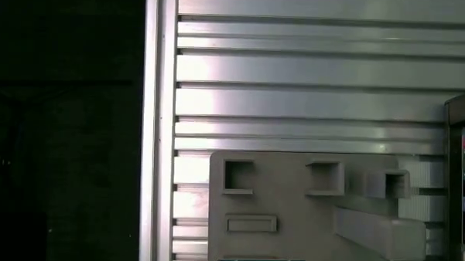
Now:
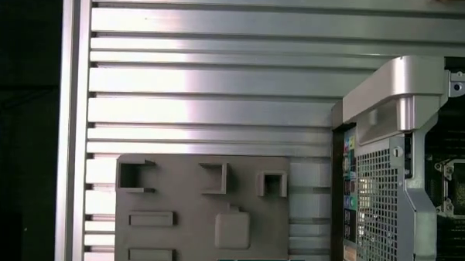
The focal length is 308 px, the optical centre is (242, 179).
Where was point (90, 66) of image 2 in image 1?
[176, 53]
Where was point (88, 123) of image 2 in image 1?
[175, 116]
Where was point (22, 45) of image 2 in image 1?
[45, 39]
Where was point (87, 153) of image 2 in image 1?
[174, 150]
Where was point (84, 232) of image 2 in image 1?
[172, 239]
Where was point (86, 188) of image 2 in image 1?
[173, 188]
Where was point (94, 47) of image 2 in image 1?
[182, 32]
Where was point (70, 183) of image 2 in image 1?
[156, 183]
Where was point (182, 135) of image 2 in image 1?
[280, 130]
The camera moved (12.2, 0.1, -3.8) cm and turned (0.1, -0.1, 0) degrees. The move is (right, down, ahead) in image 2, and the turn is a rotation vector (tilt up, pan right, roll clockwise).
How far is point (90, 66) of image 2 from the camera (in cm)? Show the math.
Same point in image 1: (176, 53)
Lens distortion: small
Without the rotation = (176, 53) rotated by (-0.1, 0.1, 0) degrees = (177, 54)
Parallax in x = 177 − 90 = 87 px
Pixels from centre = 177 − 242 = -65 px
Depth = (focal length × move right − pixels from centre × move ahead) / parallax = (308 × 12.2 − (-65) × (-3.8)) / 87 = (3757.6 − 247) / 87 = 3510.6 / 87 = 40.4 cm
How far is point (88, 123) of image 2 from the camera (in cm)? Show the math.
Same point in image 1: (175, 116)
Lens distortion: small
Without the rotation = (175, 116) rotated by (-0.1, 0.1, 0) degrees = (176, 117)
Parallax in x = 176 − 88 = 88 px
Pixels from centre = 176 − 242 = -66 px
Depth = (focal length × move right − pixels from centre × move ahead) / parallax = (308 × 12.2 − (-66) × (-3.8)) / 88 = (3757.6 − 250.8) / 88 = 3506.8 / 88 = 39.9 cm
